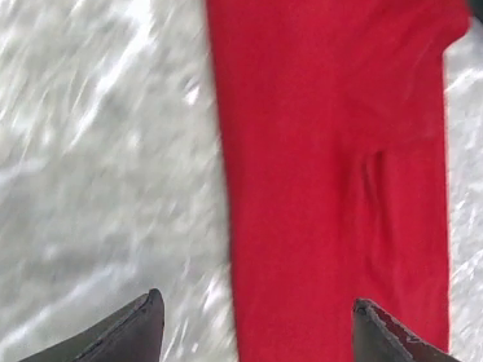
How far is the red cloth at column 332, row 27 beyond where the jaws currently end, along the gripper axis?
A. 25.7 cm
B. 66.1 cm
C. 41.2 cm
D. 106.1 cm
A
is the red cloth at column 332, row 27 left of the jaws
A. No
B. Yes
A
